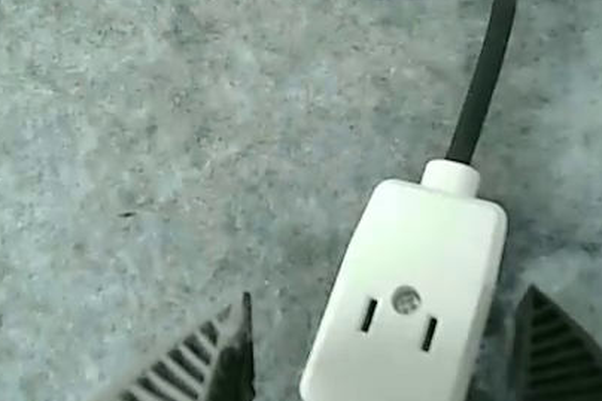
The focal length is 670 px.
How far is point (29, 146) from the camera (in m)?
0.176
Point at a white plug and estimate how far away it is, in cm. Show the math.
Pixel: (389, 367)
Edge pixels: (338, 272), (484, 321)
Size in pixels = √((484 − 338)² + (321 − 272)²) = 154 px
Physical size ≈ 2.9 cm
Depth = focal length × physical size ÷ size in pixels = 670 × 2.9 ÷ 154 = 12.6 cm
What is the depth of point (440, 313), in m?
0.124
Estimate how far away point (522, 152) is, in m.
0.151
